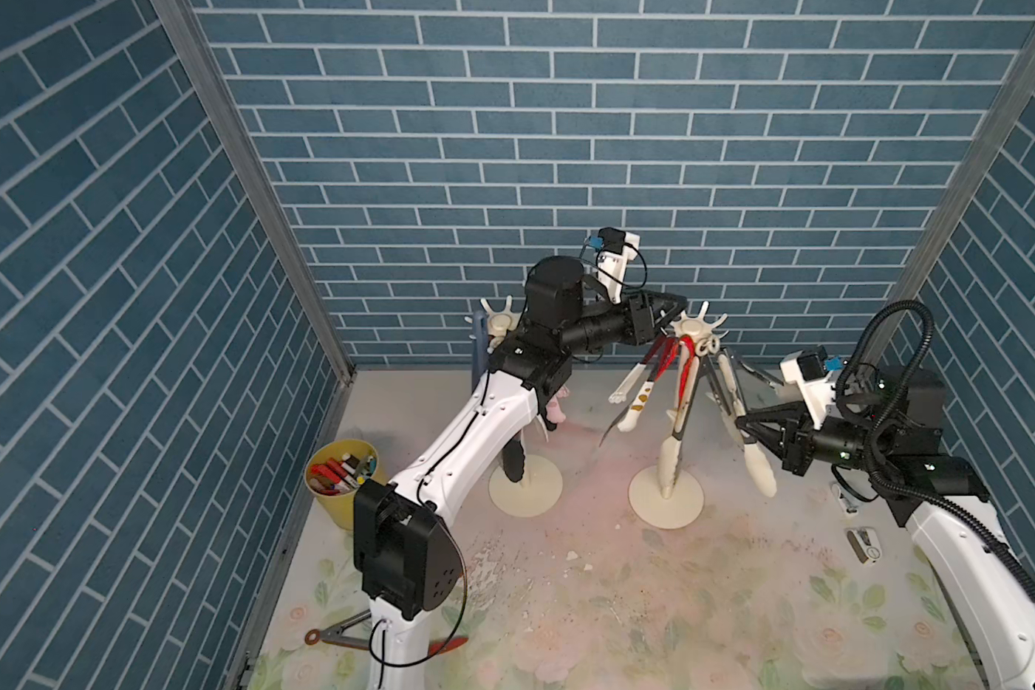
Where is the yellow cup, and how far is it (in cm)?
(335, 449), 91.0 cm
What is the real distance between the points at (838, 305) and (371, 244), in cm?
94.3
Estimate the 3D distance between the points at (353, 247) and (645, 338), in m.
0.642
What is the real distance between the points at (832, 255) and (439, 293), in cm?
78.0
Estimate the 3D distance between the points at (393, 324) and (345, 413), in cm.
21.5
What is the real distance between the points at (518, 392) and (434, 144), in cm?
54.1
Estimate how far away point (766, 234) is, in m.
1.016
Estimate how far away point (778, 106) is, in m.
0.850
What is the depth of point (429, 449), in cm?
55.0
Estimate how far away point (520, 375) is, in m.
0.609
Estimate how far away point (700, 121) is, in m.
0.861
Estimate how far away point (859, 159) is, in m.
0.912
